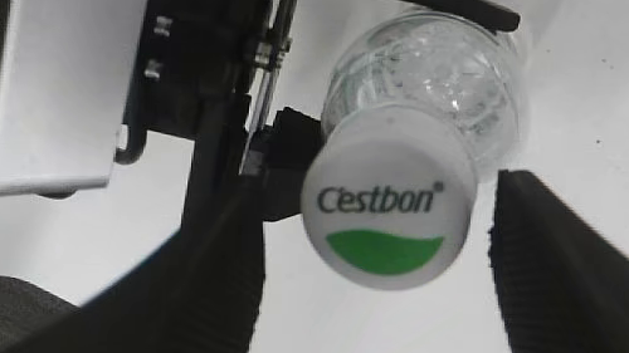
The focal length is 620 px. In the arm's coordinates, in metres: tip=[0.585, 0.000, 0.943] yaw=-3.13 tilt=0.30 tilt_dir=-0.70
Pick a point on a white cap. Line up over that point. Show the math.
White cap: at (389, 194)
Spot straight below the gripper: (379, 219)
Gap right in the picture ~ 0.004 m
Gap up in the picture ~ 0.011 m
Picture right, in the arm's axes = (cos(yaw), sin(yaw)) = (cos(-3.13), sin(-3.13)) = (-1.000, -0.012)
Picture up, in the arm's axes = (-sin(yaw), cos(yaw)) = (0.012, -1.000)
Move = gap right * picture right + gap up * picture up = 0.004 * (-1.000, -0.012) + 0.011 * (0.012, -1.000) = (-0.004, -0.011) m
Target = tip + move = (0.585, 0.000) + (-0.004, -0.011) = (0.581, -0.011) m
Length of the move = sqrt((-0.004)**2 + (-0.011)**2) = 0.012 m
Lined up before moving (within 0.02 m)? 0.012 < 0.02, so yes
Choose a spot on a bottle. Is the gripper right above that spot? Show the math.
Bottle: at (423, 119)
Spot straight below the gripper: (379, 219)
Gap right in the picture ~ 0.008 m
Gap up in the picture ~ 0.022 m
Picture right, in the arm's axes = (cos(yaw), sin(yaw)) = (cos(-3.13), sin(-3.13)) = (-1.000, -0.012)
Picture up, in the arm's axes = (-sin(yaw), cos(yaw)) = (0.012, -1.000)
Move = gap right * picture right + gap up * picture up = 0.008 * (-1.000, -0.012) + 0.022 * (0.012, -1.000) = (-0.008, -0.022) m
Target = tip + move = (0.585, 0.000) + (-0.008, -0.022) = (0.577, -0.022) m
Length of the move = sqrt((-0.008)**2 + (-0.022)**2) = 0.023 m
Lined up (within 0.02 m)? 0.023 >= 0.02, so no
